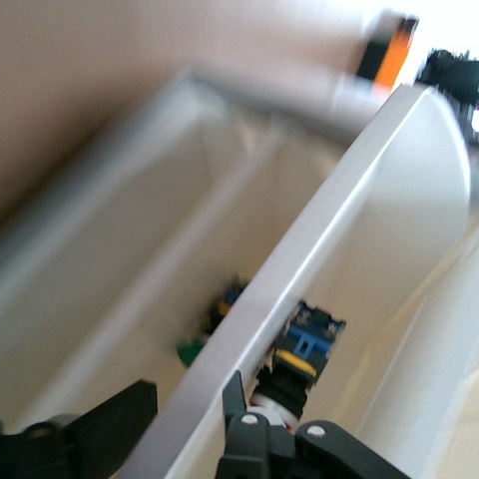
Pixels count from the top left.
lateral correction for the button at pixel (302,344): Right.
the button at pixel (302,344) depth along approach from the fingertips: 2 centimetres.
